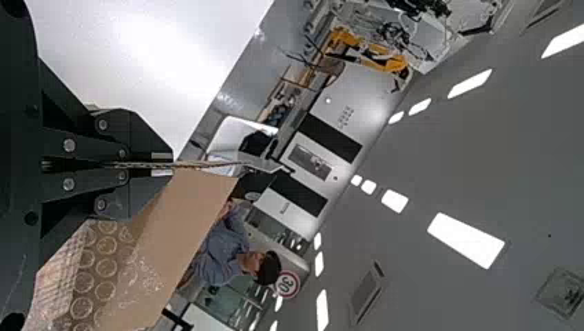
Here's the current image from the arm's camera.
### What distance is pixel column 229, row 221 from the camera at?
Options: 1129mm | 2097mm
2097mm

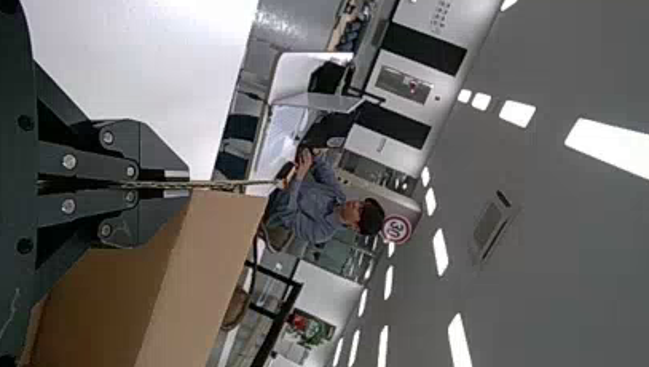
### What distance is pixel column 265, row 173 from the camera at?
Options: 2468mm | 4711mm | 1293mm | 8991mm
1293mm

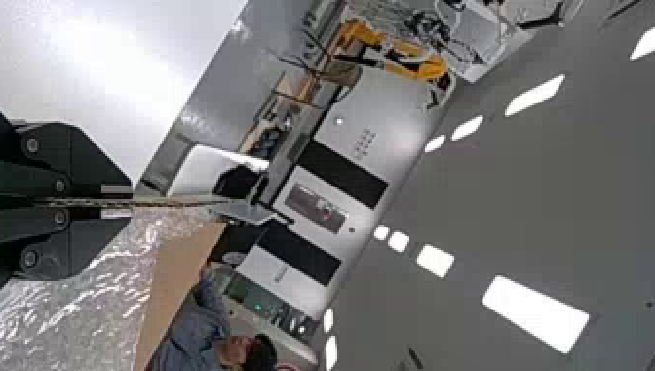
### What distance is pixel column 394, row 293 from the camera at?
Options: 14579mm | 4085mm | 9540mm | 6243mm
6243mm

